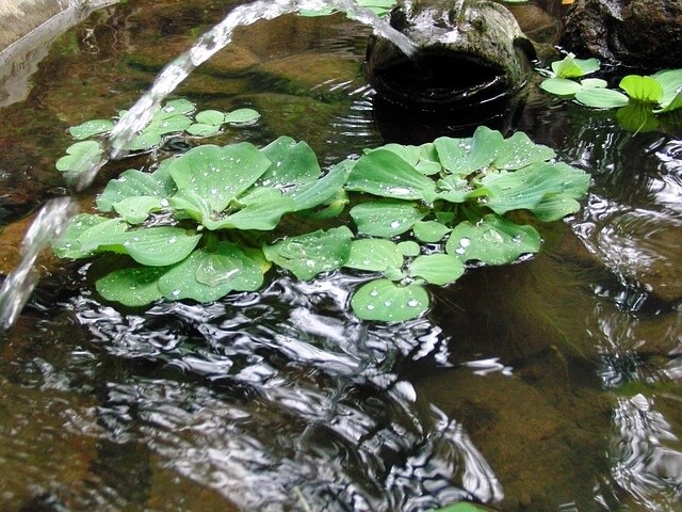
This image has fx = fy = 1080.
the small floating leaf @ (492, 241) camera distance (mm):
727
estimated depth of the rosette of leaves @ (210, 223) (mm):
732
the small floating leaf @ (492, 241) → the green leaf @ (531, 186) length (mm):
60
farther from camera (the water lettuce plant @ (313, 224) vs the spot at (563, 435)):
water lettuce plant @ (313, 224)
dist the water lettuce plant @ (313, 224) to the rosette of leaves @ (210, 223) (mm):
78
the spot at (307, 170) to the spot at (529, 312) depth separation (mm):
111
